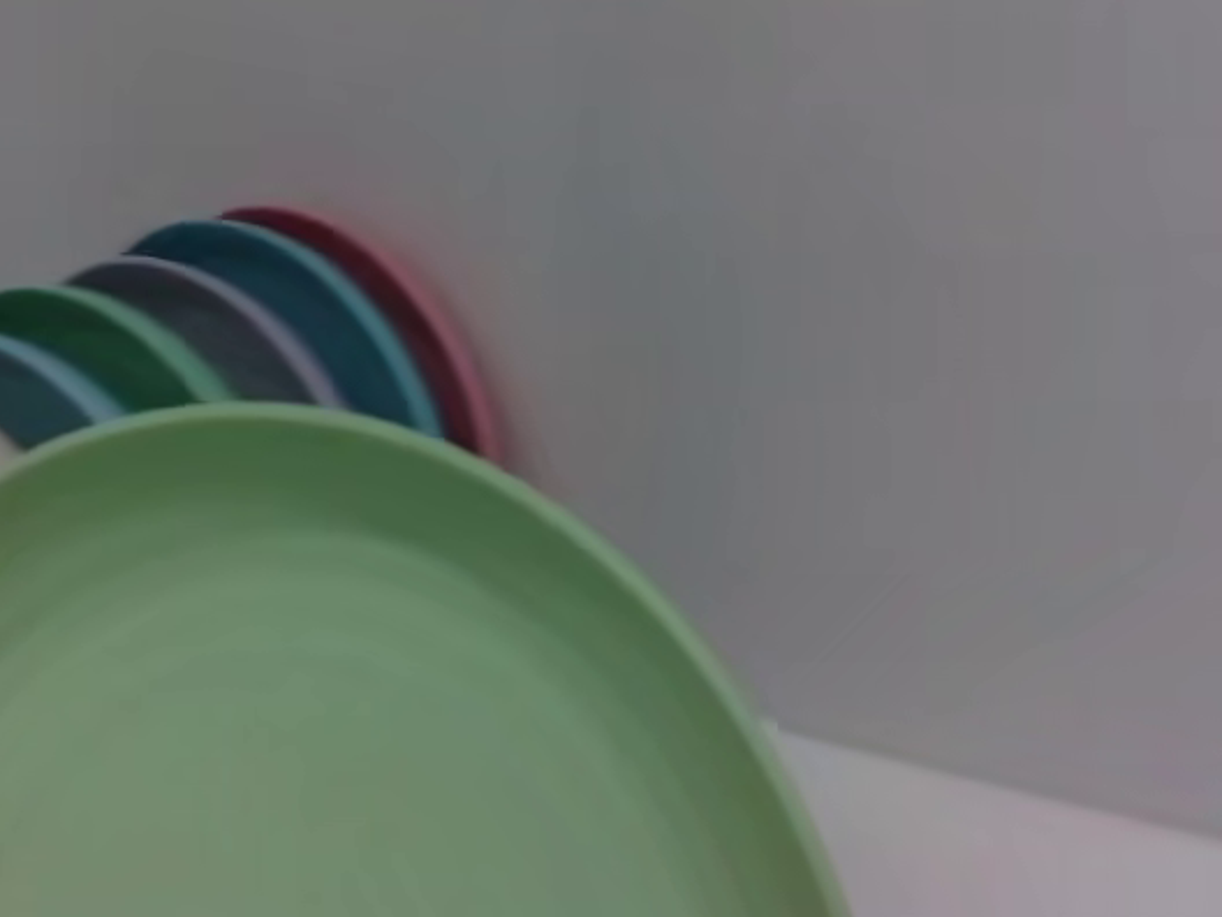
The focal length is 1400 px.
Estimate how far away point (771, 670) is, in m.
0.488
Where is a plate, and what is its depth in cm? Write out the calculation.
Pixel: (376, 376)
Edges: (179, 222), (430, 397)
Size in pixels = √((430 - 179)² + (397 - 222)²) = 306 px
Actual size ≈ 10.4 cm
Depth = focal length × actual size / size in pixels = 1400 × 10.4 / 306 = 47.6 cm
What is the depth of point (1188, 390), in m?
0.387
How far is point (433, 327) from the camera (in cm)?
48.0
